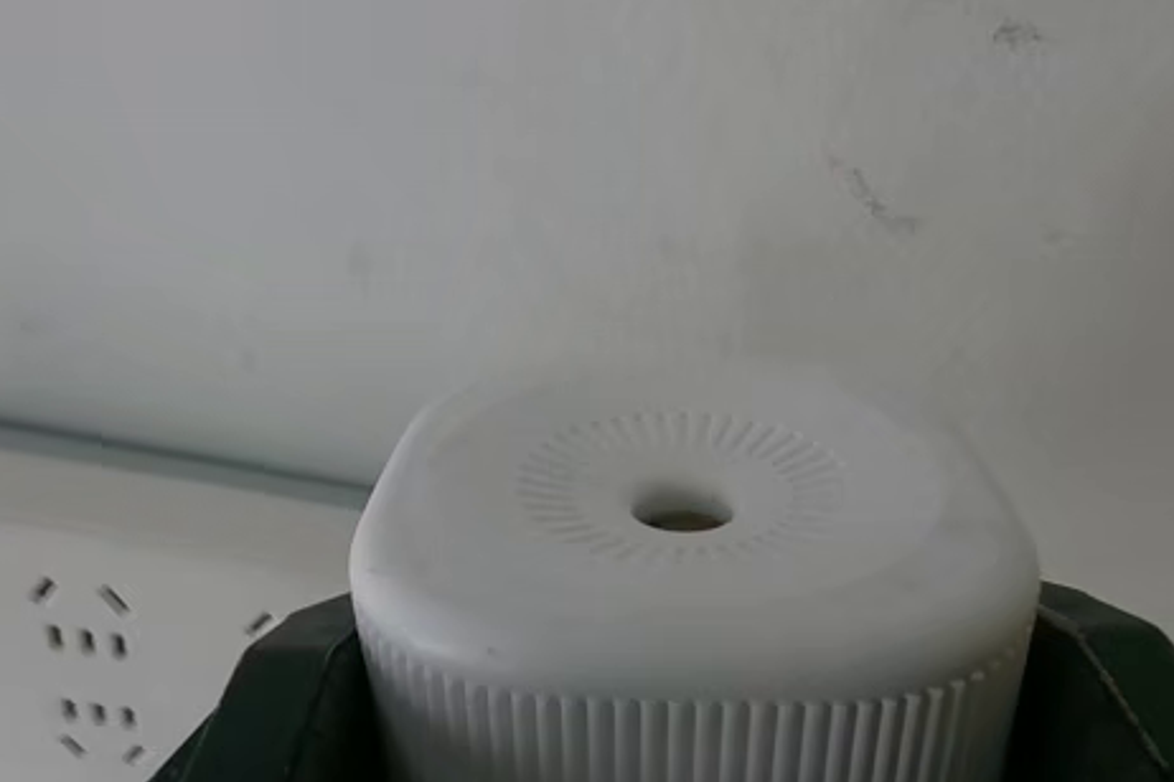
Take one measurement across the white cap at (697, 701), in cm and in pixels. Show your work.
Physical span ≈ 4.9 cm
Edge pixels: (378, 711), (1016, 692)
Span in the image = sqrt((1016 - 378)^2 + (711 - 692)^2) = 638 px
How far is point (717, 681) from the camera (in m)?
0.066
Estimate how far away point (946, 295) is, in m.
0.152
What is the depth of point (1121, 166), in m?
0.135
